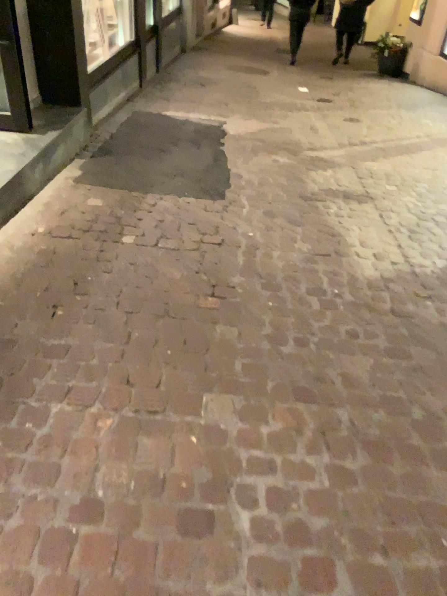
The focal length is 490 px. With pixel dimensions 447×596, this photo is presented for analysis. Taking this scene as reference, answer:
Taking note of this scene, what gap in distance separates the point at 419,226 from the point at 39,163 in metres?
2.42

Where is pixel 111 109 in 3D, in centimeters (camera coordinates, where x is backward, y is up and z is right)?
(-481, 179, -109)

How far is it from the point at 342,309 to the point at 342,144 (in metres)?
2.84

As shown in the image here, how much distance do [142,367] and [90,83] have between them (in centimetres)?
306

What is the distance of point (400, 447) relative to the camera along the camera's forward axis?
157 centimetres

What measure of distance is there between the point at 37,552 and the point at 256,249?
1.83 metres

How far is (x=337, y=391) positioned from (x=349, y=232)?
4.69 ft

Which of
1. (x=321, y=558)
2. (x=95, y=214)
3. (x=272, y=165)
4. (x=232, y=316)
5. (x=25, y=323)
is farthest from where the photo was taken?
(x=272, y=165)

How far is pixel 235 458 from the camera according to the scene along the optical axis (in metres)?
1.47

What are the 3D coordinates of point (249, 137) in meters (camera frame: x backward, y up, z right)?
(-4.54, 1.43, 0.25)

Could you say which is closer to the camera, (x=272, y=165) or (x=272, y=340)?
(x=272, y=340)

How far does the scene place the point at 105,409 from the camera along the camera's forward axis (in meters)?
1.58

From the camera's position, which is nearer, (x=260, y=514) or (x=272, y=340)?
(x=260, y=514)

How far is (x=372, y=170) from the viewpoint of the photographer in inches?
158

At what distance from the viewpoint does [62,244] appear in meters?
2.51

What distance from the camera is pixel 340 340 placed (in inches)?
80.2

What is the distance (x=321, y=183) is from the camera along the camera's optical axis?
143 inches

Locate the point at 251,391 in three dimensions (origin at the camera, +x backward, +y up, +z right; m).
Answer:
(-1.73, -0.35, 0.10)

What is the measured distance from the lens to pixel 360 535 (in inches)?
51.3

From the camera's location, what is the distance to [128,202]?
9.96 ft

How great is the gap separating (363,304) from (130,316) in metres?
1.07

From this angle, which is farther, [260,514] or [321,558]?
[260,514]

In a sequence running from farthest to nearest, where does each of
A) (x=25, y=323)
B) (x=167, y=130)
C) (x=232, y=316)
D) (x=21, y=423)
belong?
(x=167, y=130) > (x=232, y=316) > (x=25, y=323) > (x=21, y=423)
